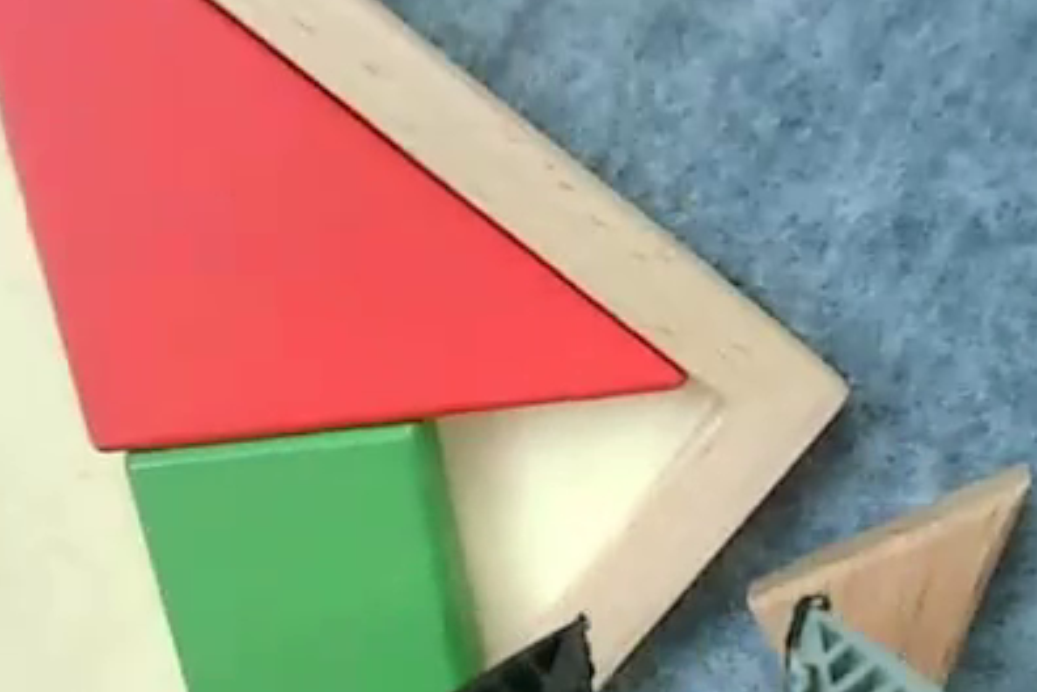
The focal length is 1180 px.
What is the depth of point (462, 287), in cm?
12.7
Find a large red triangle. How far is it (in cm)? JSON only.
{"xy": [265, 200], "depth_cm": 12.6}
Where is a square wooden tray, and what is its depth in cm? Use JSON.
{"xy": [721, 418], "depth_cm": 13.0}
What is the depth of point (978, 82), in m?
0.126
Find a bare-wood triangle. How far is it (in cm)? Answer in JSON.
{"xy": [904, 577], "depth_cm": 13.3}
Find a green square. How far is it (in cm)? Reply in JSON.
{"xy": [302, 567], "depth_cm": 13.9}
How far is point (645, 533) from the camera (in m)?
0.135
